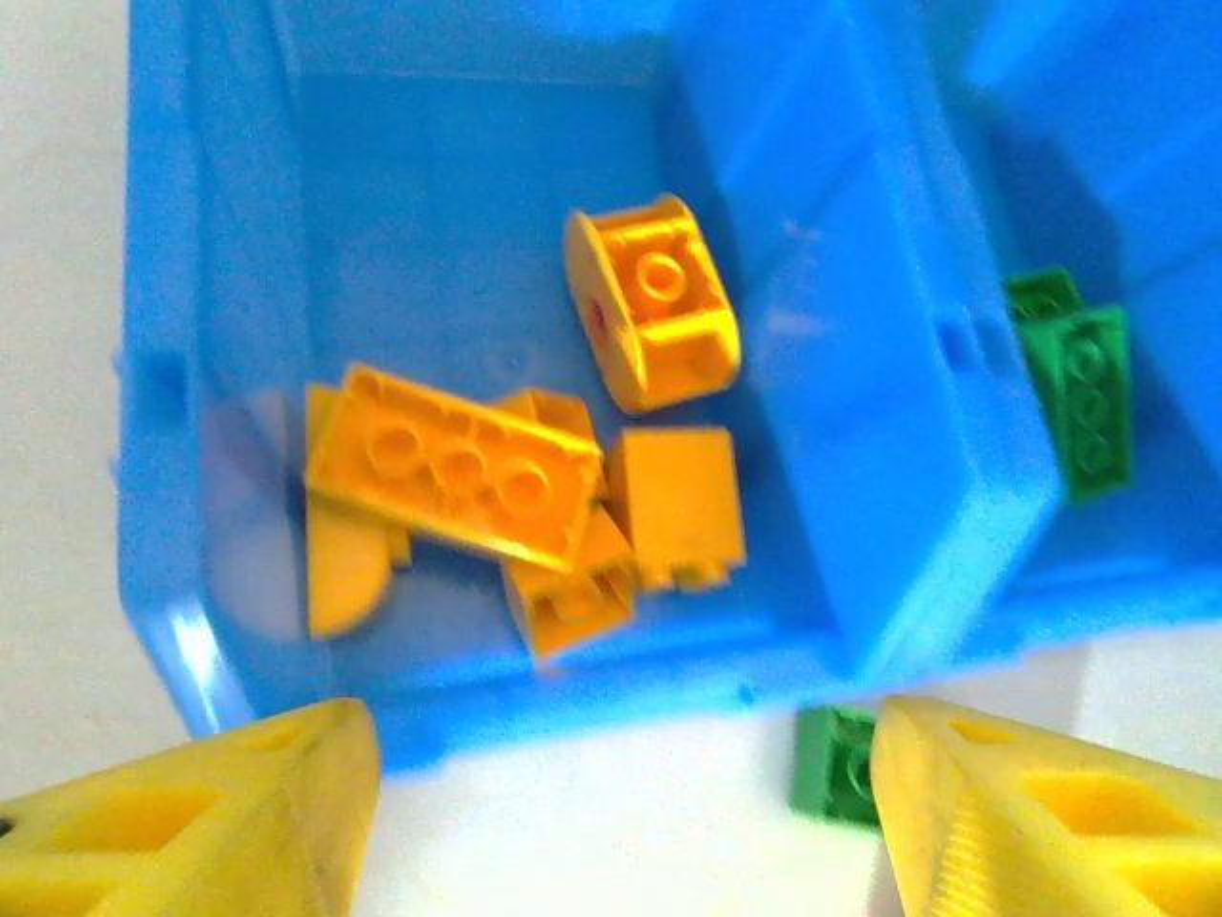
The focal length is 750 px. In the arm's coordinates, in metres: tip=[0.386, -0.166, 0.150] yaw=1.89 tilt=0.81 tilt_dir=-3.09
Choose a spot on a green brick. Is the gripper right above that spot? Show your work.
Green brick: at (1075, 352)
Where the gripper would land: (533, 727)
Offset right in the image ≈ 0.180 m
Offset up in the image ≈ 0.113 m
Image right, in the arm's axes = (cos(yaw), sin(yaw)) = (cos(1.89), sin(1.89)) = (-0.314, 0.949)
Image up, in the arm's axes = (-sin(yaw), cos(yaw)) = (-0.949, -0.314)
Move = offset right × image right + offset up × image up = 0.180 × (-0.314, 0.949) + 0.113 × (-0.949, -0.314) = (-0.164, 0.135) m
Target = tip + move = (0.386, -0.166) + (-0.164, 0.135) = (0.222, -0.031) m
Distance to move = √((-0.164)² + 0.135²) = 0.212 m
Lined up (within 0.02 m)? 0.212 ≥ 0.02, so no
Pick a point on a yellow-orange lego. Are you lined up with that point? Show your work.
Yellow-orange lego: at (652, 304)
Where the gripper would land: (533, 727)
Offset right in the image ≈ 0.033 m
Offset up in the image ≈ 0.112 m
Image right, in the arm's axes = (cos(yaw), sin(yaw)) = (cos(1.89), sin(1.89)) = (-0.314, 0.949)
Image up, in the arm's axes = (-sin(yaw), cos(yaw)) = (-0.949, -0.314)
Move = offset right × image right + offset up × image up = 0.033 × (-0.314, 0.949) + 0.112 × (-0.949, -0.314) = (-0.117, -0.004) m
Target = tip + move = (0.386, -0.166) + (-0.117, -0.004) = (0.269, -0.170) m
Distance to move = √((-0.117)² + (-0.004)²) = 0.117 m
Lined up (within 0.02 m)? 0.117 ≥ 0.02, so no
